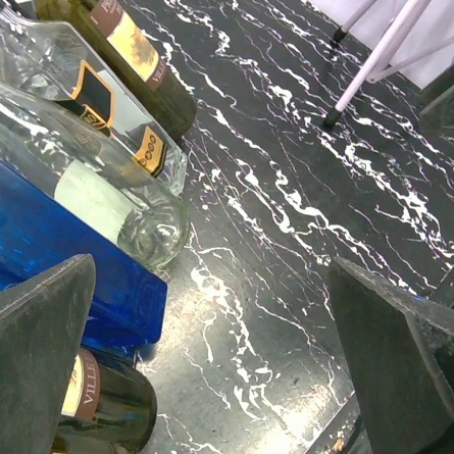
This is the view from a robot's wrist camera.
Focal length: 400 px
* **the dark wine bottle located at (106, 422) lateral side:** left
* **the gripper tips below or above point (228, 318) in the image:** above
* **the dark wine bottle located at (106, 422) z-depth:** 26.9 cm
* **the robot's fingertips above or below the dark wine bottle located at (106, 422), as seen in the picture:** above
